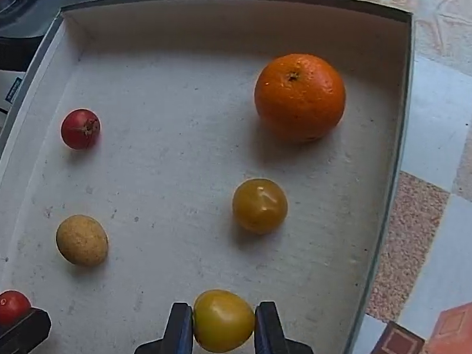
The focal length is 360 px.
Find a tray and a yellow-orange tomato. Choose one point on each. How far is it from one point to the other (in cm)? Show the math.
Tray: at (25, 199), depth: about 21.2 cm
Yellow-orange tomato: at (260, 205), depth: about 13.9 cm
Difference in the image plane: about 14.4 cm
Depth difference = 21.2 - 13.9 = 7.3 cm
Straight-line distance = sqrt(difference in the image plane^2 + depth difference^2) = sqrt(14.4^2 + 7.3^2) = 16.1 cm
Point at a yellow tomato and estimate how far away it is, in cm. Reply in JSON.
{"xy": [223, 320], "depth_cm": 11.4}
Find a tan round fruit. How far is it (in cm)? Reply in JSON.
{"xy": [82, 239], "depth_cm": 16.2}
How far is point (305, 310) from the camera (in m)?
0.146
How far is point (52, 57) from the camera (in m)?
0.198
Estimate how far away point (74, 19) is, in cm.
19.7
